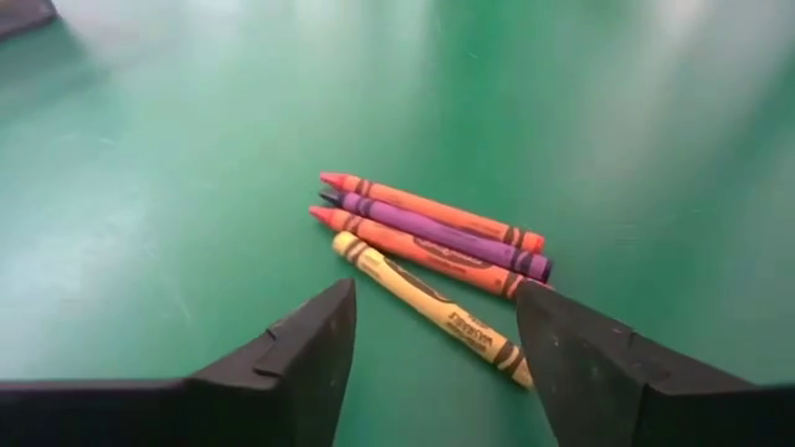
Question: Tell me whether the jaws would still fall short of the crayon at (490, 229) once pushed 0.02 metres along their axis. Yes or no?
Answer: Yes.

Question: Relative to the gripper's current aim, how far over and up or down is the crayon at (490, 229)? (in meters)
Answer: right by 0.021, then up by 0.006

